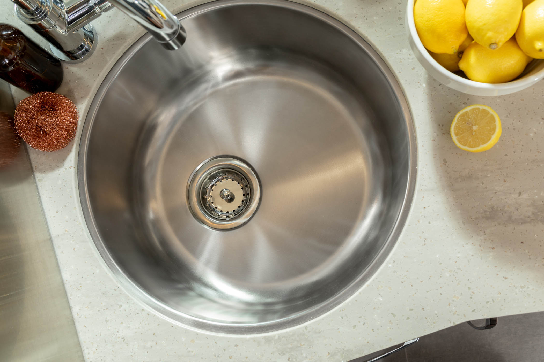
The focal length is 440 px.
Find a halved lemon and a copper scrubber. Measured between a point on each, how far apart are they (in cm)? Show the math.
Halved lemon: pixel (476, 128), depth ≈ 50.4 cm
Copper scrubber: pixel (46, 121), depth ≈ 55.3 cm
Difference across the image ≈ 51.5 cm
Depth difference = 55.3 − 50.4 = 4.9 cm
Straight-line distance = √(difference across the image² + depth difference²) = √(51.5² + 4.9²) = 51.7 cm
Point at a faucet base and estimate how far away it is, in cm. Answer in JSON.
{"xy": [80, 49], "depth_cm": 58.2}
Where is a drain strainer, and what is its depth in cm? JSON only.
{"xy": [223, 192], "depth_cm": 67.5}
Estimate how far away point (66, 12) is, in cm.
51.1
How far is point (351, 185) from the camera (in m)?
0.649
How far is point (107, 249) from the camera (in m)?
0.579
